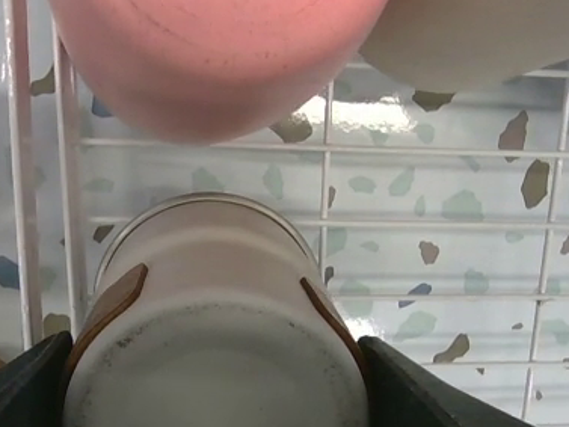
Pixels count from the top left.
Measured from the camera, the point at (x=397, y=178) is 10.1 inches away.
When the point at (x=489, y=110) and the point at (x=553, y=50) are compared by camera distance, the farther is the point at (x=489, y=110).
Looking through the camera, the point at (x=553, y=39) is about 5.6 inches away.
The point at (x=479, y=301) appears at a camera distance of 10.8 inches.
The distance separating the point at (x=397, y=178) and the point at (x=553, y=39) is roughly 4.7 inches.
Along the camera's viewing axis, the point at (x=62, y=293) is 9.3 inches out.
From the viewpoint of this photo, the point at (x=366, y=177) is 10.0 inches away.
